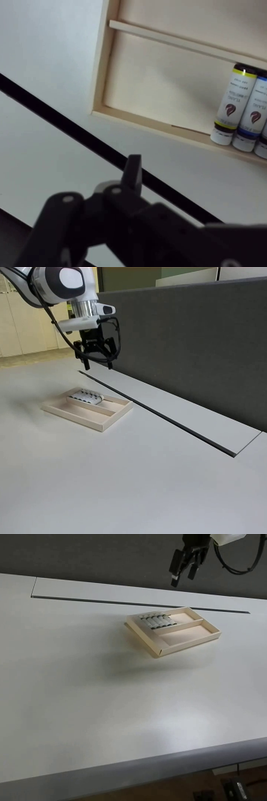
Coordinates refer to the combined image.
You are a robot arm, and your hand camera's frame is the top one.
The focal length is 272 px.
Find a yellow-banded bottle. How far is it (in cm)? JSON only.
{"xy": [234, 100], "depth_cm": 26.1}
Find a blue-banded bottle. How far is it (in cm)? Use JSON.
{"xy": [257, 105], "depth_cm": 26.1}
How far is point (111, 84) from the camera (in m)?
0.294
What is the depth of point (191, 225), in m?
0.088
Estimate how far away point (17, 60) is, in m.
0.299
